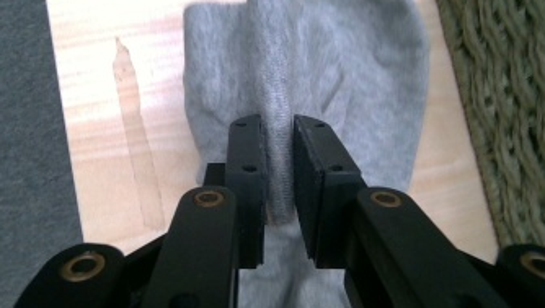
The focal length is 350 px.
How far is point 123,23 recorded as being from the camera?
0.160 m

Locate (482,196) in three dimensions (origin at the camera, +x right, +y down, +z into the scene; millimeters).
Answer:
(96, 19, 167)

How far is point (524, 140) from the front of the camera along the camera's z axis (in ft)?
0.456

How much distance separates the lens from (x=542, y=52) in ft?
0.408

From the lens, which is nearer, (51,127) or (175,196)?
(175,196)

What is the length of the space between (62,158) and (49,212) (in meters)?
0.117

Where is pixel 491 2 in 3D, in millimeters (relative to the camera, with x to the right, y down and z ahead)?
(85, -59, 140)

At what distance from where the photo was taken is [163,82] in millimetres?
160

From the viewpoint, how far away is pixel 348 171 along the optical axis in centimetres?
8.3

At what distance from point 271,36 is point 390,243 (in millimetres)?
68

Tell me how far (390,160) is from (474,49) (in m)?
0.059

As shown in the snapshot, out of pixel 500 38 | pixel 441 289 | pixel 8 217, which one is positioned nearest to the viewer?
pixel 441 289

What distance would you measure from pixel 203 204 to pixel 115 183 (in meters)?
0.099

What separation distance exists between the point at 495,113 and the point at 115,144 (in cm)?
16.4

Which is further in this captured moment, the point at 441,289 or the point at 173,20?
the point at 173,20

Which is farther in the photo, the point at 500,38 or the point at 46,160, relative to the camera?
the point at 46,160

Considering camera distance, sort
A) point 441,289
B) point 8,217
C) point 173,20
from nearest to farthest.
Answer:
point 441,289, point 173,20, point 8,217

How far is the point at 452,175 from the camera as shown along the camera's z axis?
167mm

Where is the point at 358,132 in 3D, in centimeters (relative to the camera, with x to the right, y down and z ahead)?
(3.8, -1.0, 16.0)

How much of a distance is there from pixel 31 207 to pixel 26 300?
82.7cm

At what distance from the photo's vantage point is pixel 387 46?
16.1 cm

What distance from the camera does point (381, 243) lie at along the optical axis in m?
0.064

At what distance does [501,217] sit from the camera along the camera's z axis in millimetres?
159
